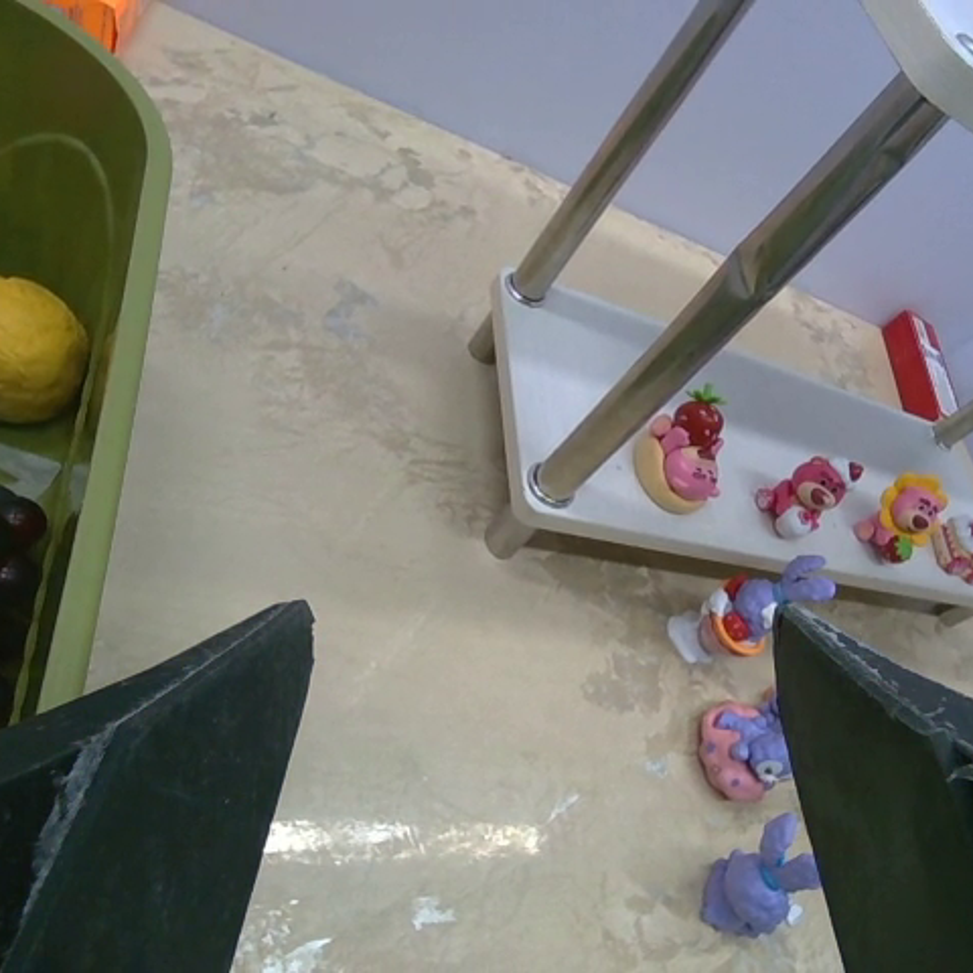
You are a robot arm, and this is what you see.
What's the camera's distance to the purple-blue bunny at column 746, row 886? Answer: Approximately 0.410m
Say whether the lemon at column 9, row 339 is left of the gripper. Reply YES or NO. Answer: YES
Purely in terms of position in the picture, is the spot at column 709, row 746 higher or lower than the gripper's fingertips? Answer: Lower
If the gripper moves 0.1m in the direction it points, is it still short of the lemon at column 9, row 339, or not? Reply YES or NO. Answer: YES
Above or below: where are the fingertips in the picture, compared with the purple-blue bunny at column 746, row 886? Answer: Above
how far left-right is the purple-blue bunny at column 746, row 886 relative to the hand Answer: Right: 0.094m
